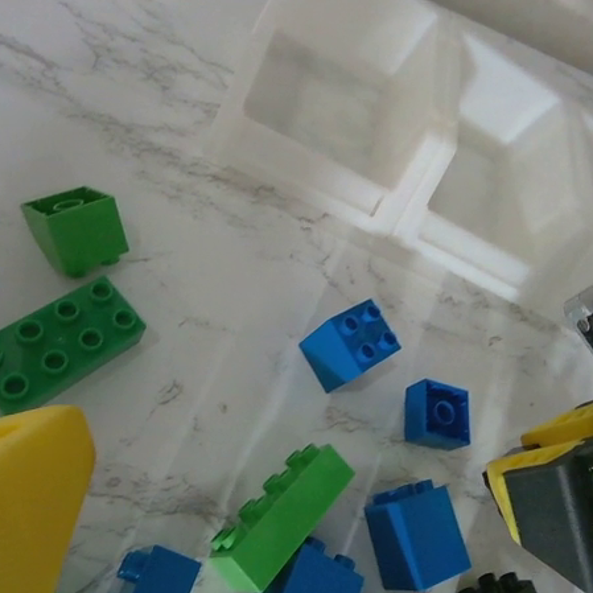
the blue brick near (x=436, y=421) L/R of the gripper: right
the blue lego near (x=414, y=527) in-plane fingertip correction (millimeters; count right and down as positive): 29, 147
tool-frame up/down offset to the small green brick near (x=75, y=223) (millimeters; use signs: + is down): 20
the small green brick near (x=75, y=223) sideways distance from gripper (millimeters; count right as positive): -124
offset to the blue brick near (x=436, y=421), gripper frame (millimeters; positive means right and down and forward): 47, 139, 141
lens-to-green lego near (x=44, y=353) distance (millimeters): 206
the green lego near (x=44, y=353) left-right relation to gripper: left
